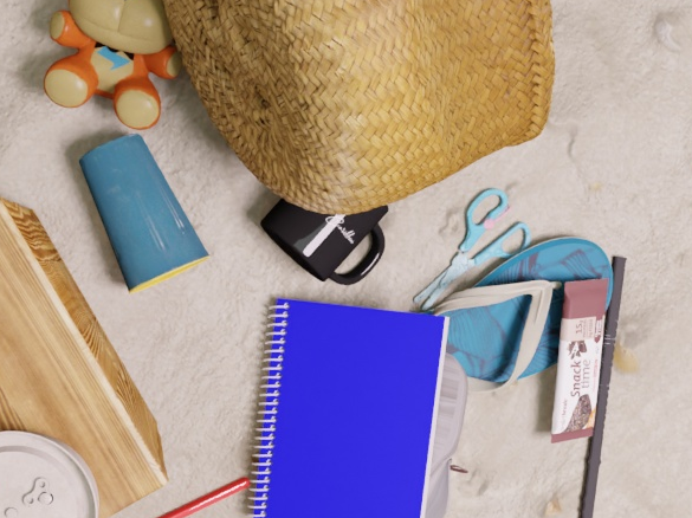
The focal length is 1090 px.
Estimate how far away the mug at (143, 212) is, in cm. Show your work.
Edges: (109, 140), (170, 276)
Real size ~ 13.0 cm
Size in the image = sqrt((170 - 109)**2 + (276 - 140)**2) = 149 px
Depth = focal length * real size / size in the image = 1090 * 13.0 / 149 = 95.1 cm
